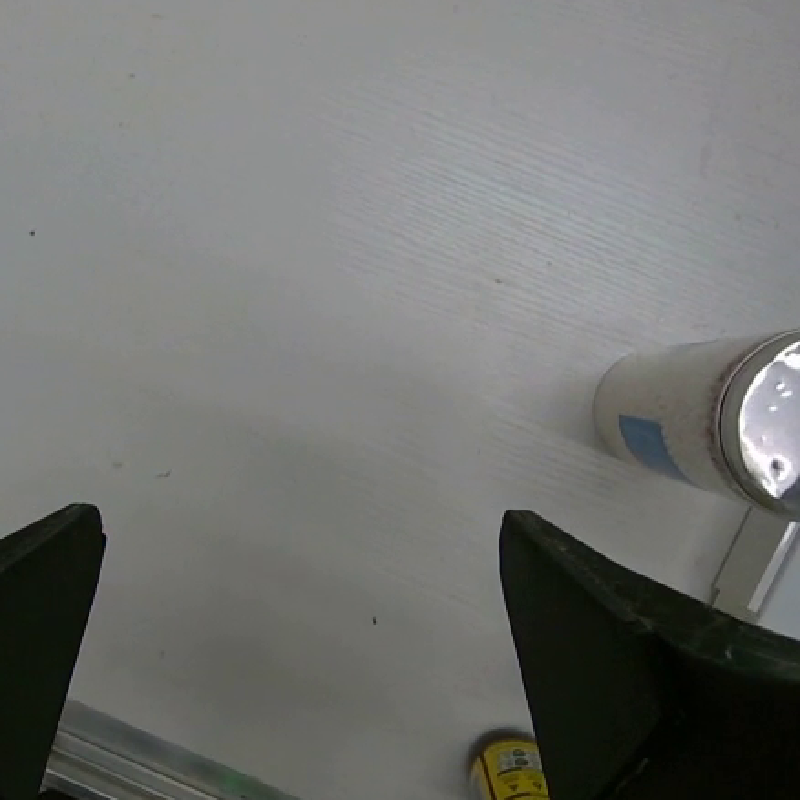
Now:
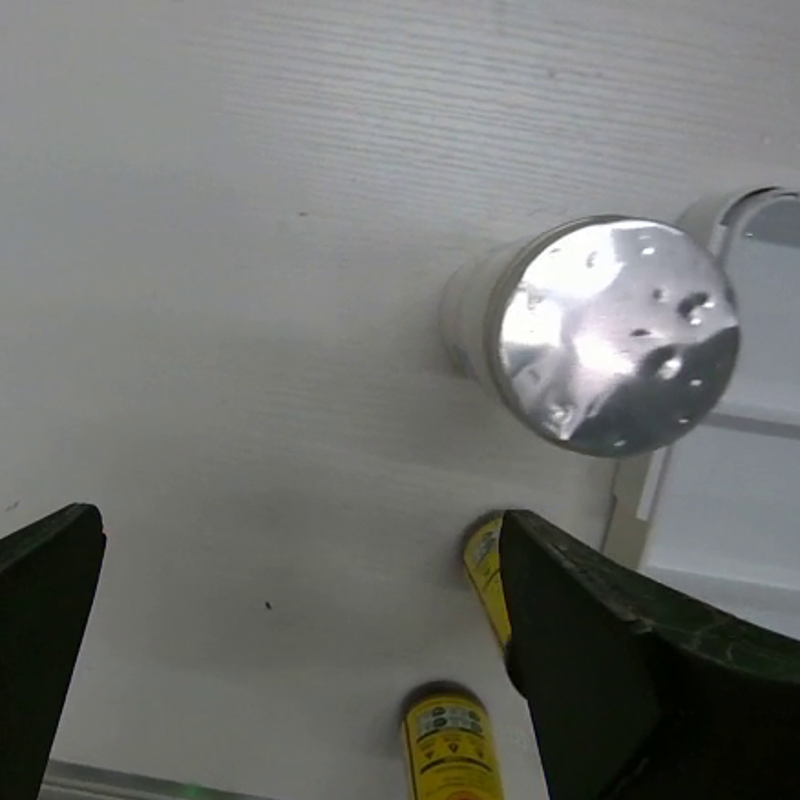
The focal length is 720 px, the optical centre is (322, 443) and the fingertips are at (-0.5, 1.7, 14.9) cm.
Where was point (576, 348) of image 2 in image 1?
out of view
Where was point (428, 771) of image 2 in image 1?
out of view
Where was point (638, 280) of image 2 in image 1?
out of view
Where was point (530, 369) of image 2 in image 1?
[759, 436]
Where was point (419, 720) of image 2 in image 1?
[498, 757]
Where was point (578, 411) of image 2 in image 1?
[792, 476]
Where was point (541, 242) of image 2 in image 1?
[784, 337]
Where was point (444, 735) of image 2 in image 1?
[527, 773]
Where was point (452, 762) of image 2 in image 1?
[537, 797]
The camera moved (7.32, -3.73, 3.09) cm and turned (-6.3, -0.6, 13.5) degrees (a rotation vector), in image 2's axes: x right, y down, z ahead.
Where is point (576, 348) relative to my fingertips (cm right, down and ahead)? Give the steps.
Same point in image 1: out of view, so can't triangulate
Depth ~ 17.0 cm
Right of the camera = (x - centre x) * depth / focal length = (576 - 322) * 17.0 / 720 = 6.0 cm
Down from the camera = (y - centre y) * depth / focal length = (348 - 443) * 17.0 / 720 = -2.2 cm
Offset = (right, down, depth) - fingertips = (6.0, -2.2, 17.0) - (-0.5, 1.7, 14.9) = (6.5, -3.9, 2.1) cm
Between the fingers? no
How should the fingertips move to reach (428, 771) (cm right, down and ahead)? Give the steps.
Same point in image 1: out of view, so can't triangulate
Depth ~ 29.5 cm
Right of the camera ~ 4.4 cm
Down from the camera ~ 13.6 cm
Offset = (right, down, depth) - fingertips = (4.4, 13.6, 29.5) - (-0.5, 1.7, 14.9) = (4.9, 11.9, 14.6) cm
Between the fingers? no
